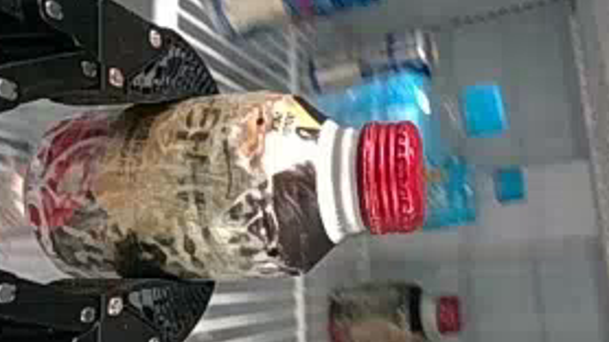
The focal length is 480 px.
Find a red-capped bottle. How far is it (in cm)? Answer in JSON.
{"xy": [215, 187], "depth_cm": 13.9}
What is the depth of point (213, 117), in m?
0.15
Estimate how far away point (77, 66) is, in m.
0.12
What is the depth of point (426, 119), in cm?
28.4
